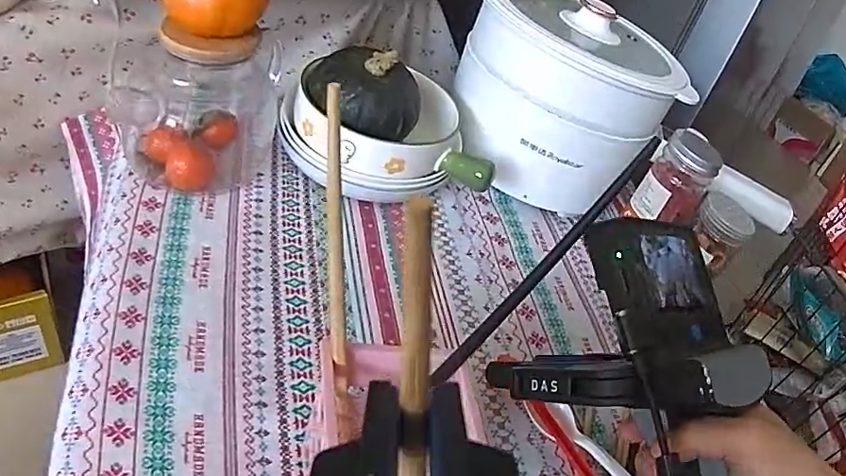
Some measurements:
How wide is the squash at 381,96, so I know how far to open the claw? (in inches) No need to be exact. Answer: 4
